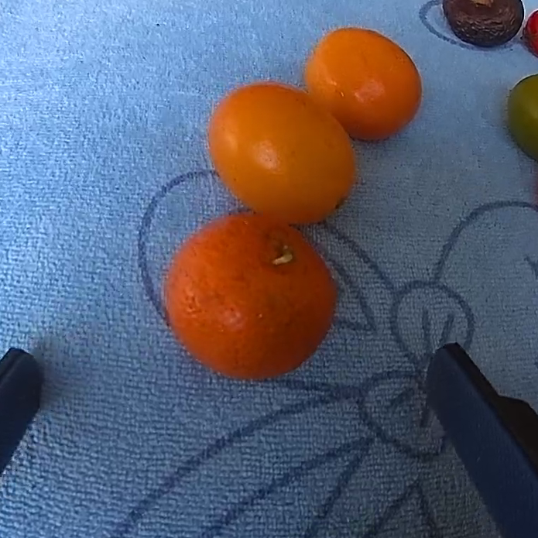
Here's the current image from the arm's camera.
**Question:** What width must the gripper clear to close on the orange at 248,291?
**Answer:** 3.8 cm

